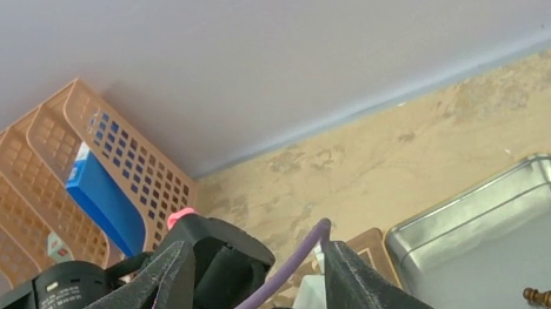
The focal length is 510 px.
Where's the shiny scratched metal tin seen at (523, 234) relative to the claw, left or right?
right

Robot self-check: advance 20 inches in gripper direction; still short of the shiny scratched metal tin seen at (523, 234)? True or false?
false

